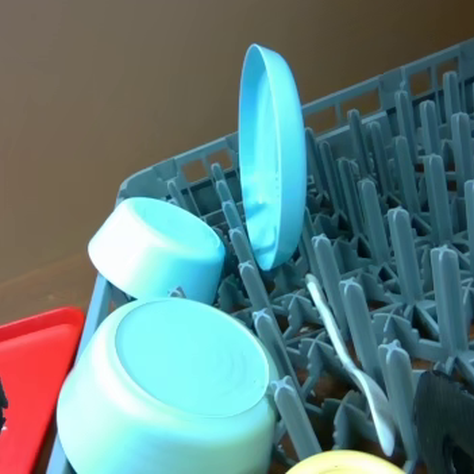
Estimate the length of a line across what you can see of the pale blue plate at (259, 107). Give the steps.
Physical size ≈ 15.5 cm
Edge pixels: (272, 51), (272, 266)
Size in the image = 266 - 51 = 215 px
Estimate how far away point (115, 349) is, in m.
0.207
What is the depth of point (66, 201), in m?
0.618
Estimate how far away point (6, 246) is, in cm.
64.1
